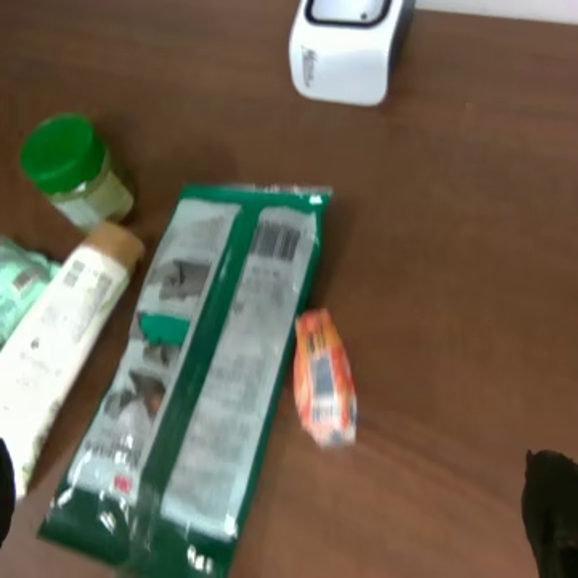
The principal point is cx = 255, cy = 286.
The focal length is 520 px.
Locate the orange-red packet relative to the gripper fingertips. Express the answer as x, y, z in cm on the camera axes x right, y down, z forward.

(4.0, 2.4, 21.6)

